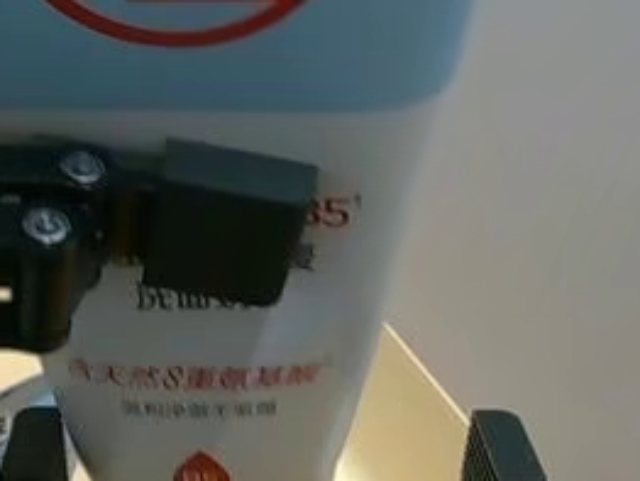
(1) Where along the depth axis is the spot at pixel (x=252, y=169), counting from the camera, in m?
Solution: 0.108 meters
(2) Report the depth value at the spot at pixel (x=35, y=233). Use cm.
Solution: 10.2 centimeters
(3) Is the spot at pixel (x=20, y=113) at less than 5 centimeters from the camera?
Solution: no
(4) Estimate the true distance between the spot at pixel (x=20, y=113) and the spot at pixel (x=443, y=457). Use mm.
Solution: 353 millimeters
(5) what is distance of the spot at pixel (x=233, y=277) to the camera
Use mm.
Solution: 114 millimeters
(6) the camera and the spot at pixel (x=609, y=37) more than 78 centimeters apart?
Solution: no
